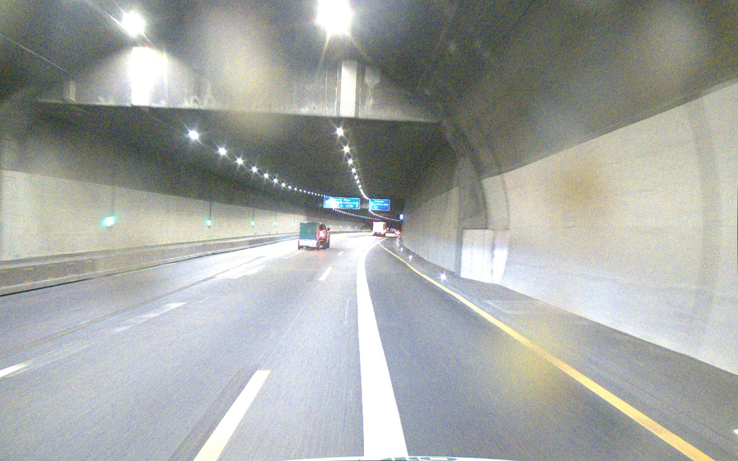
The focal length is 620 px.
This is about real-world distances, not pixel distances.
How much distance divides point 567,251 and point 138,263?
14.0 meters

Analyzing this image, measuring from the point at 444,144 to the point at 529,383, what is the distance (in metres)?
20.7

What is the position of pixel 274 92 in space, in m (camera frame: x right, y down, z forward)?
(-3.41, -4.35, 20.98)

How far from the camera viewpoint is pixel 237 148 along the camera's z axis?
1230 inches

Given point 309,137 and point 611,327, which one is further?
point 309,137

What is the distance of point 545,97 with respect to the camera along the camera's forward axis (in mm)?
11973

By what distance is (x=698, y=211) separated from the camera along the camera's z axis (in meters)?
7.87

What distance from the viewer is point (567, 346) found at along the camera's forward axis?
7859 millimetres

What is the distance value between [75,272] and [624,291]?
512 inches

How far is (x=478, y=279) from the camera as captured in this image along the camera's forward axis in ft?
61.7

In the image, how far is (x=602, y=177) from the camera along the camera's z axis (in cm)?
1077

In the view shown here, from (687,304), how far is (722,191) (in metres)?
1.45

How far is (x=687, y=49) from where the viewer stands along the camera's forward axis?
7249 mm

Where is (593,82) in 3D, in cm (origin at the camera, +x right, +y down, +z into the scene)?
(348, -220, 990)

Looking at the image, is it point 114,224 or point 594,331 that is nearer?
point 594,331

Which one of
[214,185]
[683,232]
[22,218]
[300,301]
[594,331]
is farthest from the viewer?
[214,185]

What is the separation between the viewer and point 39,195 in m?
23.3

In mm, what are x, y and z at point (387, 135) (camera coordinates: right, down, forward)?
(437, -3144, 22526)

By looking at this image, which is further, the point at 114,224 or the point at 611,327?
the point at 114,224

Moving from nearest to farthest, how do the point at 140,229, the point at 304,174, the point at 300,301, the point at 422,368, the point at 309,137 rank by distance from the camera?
the point at 422,368
the point at 300,301
the point at 309,137
the point at 140,229
the point at 304,174

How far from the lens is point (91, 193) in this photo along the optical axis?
27851 millimetres

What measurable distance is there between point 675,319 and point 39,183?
2260cm

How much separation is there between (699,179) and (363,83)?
14.6 metres
